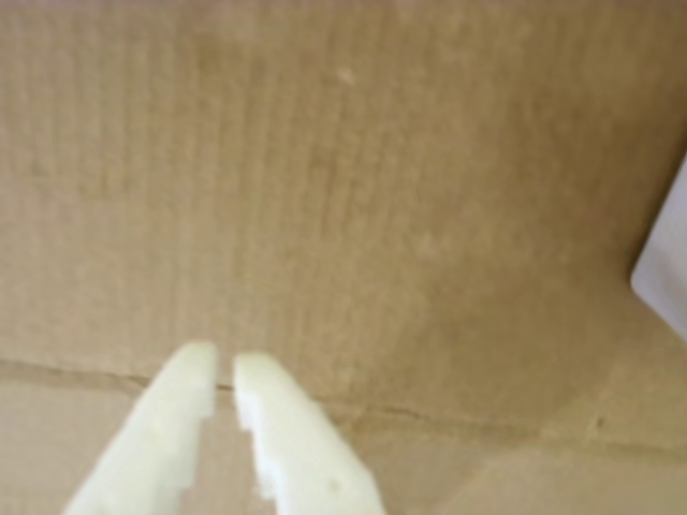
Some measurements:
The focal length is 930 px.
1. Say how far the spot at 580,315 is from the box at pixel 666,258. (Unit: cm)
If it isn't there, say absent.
around 2cm
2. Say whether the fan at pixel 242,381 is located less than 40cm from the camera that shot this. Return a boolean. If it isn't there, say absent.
absent
